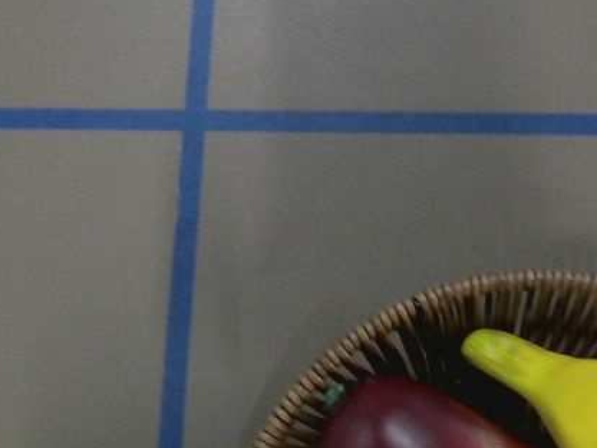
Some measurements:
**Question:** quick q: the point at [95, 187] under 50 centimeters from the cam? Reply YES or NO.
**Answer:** YES

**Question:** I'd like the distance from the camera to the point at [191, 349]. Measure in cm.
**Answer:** around 28 centimeters

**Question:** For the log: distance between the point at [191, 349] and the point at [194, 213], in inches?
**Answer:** around 2 inches

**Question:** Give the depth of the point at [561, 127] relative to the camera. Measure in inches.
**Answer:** around 11 inches

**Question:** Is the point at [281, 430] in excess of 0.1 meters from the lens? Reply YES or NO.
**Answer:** YES

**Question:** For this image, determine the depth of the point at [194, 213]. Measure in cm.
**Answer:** around 29 centimeters

